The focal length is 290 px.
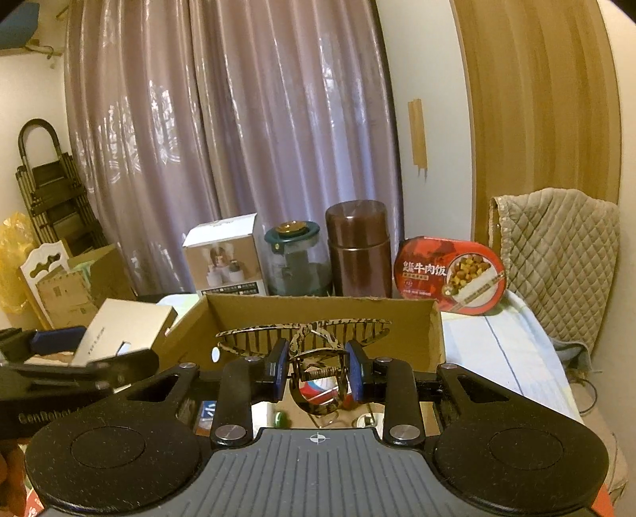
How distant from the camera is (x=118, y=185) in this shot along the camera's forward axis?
1.39 m

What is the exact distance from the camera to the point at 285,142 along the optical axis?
127.1 cm

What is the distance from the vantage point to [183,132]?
125.7 cm

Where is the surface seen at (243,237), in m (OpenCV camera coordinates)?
(-0.124, -0.064, 0.486)

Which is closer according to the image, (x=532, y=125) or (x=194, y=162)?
(x=532, y=125)

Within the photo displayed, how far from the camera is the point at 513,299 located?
1.506 ft

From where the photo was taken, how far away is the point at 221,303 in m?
0.43

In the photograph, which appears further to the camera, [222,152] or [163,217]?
[163,217]

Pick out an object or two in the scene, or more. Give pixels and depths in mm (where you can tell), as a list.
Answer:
- cardboard box (318, 314)
- brown canister (358, 251): 496 mm
- white product box (223, 259): 498 mm
- green lid (306, 235): 508 mm
- quilted chair (565, 255): 492 mm
- red beef-rice meal tub (449, 275): 486 mm

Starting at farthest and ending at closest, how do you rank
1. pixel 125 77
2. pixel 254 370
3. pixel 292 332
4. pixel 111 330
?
pixel 125 77 > pixel 111 330 > pixel 292 332 > pixel 254 370

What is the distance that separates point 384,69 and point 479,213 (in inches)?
36.19

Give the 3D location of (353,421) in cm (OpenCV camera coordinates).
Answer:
(4.6, 18.2, 33.7)

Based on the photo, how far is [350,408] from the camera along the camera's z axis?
14.10 inches

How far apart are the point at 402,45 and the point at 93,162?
175.5 cm

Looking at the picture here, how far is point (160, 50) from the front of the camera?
1036 mm

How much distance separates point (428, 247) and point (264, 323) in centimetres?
30.5

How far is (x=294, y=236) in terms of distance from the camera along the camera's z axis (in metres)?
0.51

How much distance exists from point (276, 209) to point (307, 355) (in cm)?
137.2
